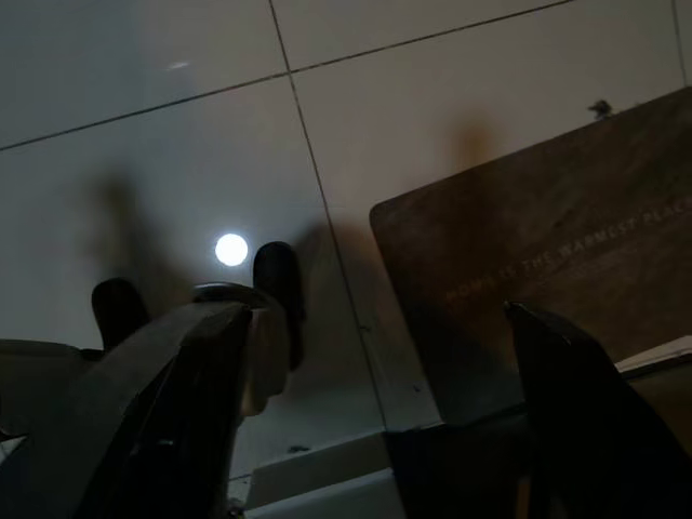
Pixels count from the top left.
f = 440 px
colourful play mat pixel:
Colourful play mat not found
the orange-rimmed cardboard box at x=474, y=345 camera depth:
Orange-rimmed cardboard box not visible
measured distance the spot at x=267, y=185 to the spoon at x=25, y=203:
Not visible
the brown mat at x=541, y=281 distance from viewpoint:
68.0 cm
